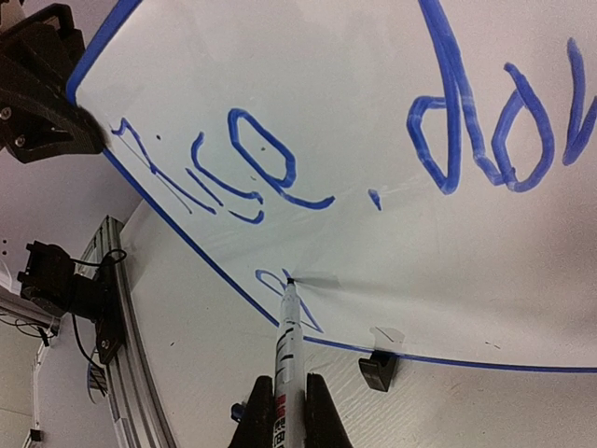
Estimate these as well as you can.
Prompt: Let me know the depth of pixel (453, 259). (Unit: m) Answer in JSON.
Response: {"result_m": 0.092}

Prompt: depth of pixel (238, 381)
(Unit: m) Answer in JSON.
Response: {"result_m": 0.260}

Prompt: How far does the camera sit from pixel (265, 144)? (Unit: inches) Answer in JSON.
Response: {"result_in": 3.5}

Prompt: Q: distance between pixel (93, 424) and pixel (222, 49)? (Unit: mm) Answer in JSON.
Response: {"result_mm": 537}

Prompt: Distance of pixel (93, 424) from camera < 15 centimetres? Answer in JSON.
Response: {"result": false}

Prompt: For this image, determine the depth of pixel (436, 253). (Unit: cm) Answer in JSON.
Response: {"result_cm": 9.3}

